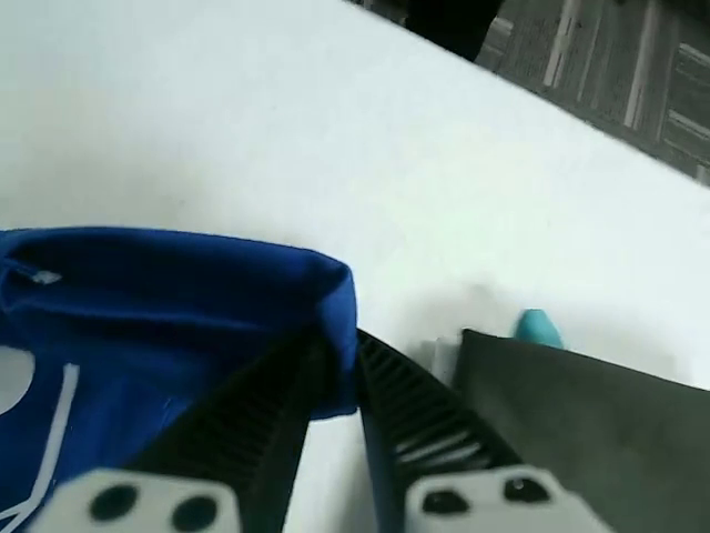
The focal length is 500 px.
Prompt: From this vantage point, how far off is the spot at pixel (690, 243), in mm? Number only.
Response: 284

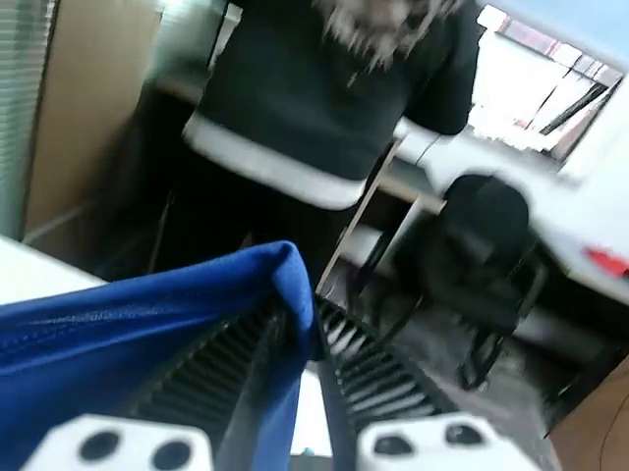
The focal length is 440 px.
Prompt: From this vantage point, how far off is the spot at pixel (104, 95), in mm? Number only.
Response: 1296

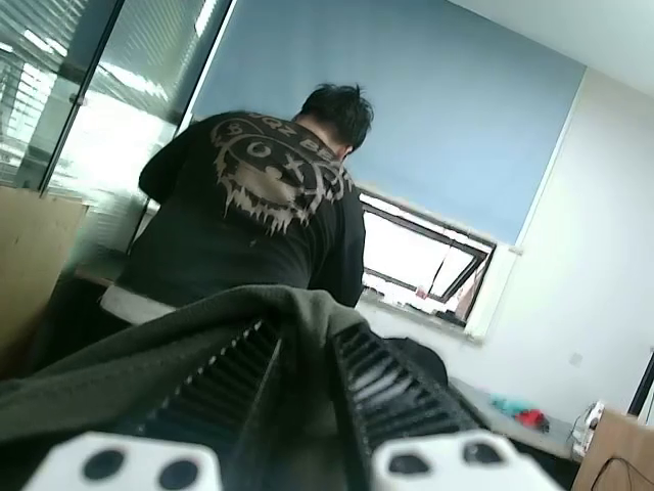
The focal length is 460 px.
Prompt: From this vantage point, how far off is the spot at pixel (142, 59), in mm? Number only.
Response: 1670

